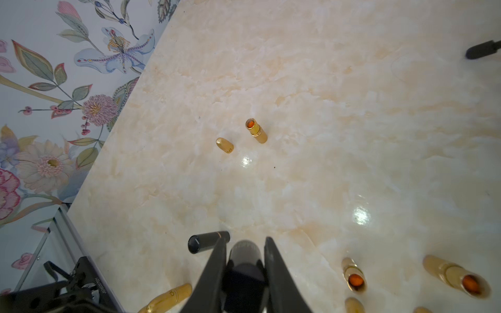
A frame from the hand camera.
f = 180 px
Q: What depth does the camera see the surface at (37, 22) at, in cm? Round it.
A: The surface at (37, 22) sits about 39 centimetres away.
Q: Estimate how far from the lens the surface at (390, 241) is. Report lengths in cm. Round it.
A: Maybe 20 centimetres.
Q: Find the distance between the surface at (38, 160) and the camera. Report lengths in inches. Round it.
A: The depth is 18 inches.
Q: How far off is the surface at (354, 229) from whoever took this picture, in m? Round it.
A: Somewhere near 0.22 metres.
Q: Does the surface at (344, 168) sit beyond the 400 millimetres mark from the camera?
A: No.
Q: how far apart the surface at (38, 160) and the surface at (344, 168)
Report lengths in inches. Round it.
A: Approximately 28 inches.
